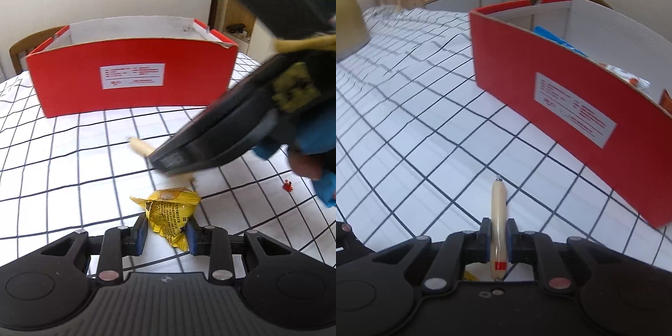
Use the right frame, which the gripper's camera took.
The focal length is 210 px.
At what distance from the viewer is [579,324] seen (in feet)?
0.128

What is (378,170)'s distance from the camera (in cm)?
20.1

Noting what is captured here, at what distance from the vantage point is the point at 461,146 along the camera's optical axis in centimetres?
21.7

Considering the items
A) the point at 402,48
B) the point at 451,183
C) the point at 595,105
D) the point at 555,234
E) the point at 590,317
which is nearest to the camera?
the point at 590,317

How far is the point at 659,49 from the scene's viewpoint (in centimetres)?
20.9

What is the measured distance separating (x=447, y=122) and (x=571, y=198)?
159 mm

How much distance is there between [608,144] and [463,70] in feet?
0.775

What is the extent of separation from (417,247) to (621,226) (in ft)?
0.584

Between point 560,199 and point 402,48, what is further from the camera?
point 402,48

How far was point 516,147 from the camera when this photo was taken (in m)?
0.217

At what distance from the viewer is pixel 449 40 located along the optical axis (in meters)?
0.336

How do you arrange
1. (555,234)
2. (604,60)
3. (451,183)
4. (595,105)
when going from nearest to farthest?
(595,105)
(555,234)
(451,183)
(604,60)

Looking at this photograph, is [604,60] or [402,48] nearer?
[604,60]

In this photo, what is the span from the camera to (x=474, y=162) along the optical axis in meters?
0.207

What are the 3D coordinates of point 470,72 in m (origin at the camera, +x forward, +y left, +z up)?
(0.290, 0.050, 0.145)

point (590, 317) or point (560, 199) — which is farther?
point (560, 199)

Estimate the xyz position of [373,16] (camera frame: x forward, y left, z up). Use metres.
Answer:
(0.459, 0.425, 0.508)

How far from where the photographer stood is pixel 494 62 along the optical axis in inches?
8.09

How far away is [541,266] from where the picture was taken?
2.60 inches

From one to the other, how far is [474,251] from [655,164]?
142 mm

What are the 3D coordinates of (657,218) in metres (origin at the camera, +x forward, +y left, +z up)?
(0.159, -0.149, -0.047)

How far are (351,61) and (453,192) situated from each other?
0.442 metres

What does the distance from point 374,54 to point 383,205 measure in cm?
37.6
